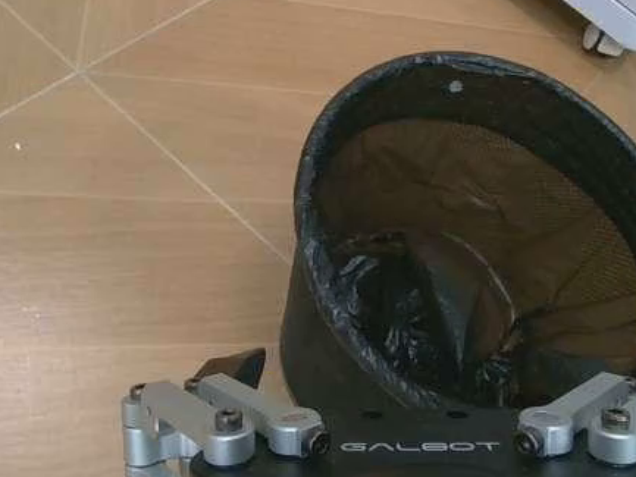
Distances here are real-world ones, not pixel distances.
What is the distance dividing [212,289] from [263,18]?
319mm

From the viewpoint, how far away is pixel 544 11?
672 mm

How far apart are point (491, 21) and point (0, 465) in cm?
68.3

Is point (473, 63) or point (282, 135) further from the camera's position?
point (282, 135)

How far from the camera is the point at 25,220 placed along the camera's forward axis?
444 mm

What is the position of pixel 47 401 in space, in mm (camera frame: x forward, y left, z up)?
(396, 198, -120)

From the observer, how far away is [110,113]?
0.495 metres

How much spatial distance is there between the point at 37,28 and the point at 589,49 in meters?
0.651

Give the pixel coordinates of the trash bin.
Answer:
(488, 263)

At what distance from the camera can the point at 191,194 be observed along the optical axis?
0.478 m

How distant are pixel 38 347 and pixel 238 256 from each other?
167 millimetres

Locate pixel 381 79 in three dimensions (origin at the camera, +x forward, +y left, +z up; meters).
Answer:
(0.308, -0.039, 0.097)

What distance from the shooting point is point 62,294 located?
1.402 ft

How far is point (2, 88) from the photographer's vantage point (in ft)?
1.593

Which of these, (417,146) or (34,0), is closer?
(417,146)

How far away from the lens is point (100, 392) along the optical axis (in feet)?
1.326

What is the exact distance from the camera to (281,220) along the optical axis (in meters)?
0.483

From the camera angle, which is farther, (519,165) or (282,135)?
(282,135)
